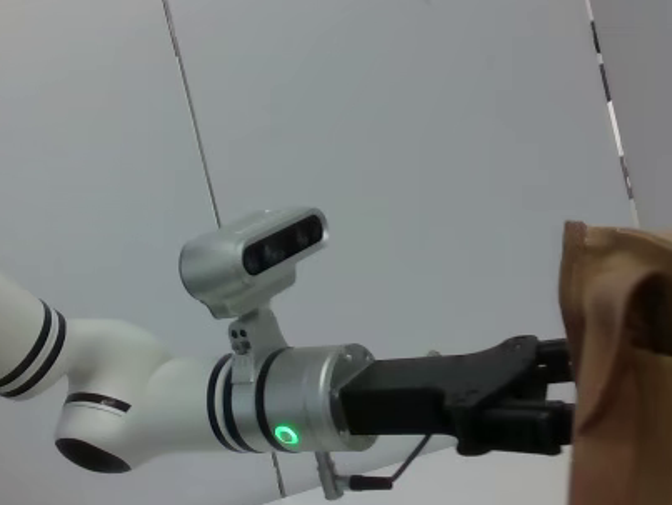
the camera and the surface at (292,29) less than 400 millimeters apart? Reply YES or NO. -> NO
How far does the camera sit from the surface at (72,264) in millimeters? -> Roughly 877 millimeters from the viewpoint.
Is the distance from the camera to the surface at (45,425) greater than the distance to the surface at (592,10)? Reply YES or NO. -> NO
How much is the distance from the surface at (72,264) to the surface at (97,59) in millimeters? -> I get 182 millimeters.
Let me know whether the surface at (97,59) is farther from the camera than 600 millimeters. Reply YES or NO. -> YES
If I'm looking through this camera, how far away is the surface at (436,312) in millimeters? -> It's 972 millimeters away.
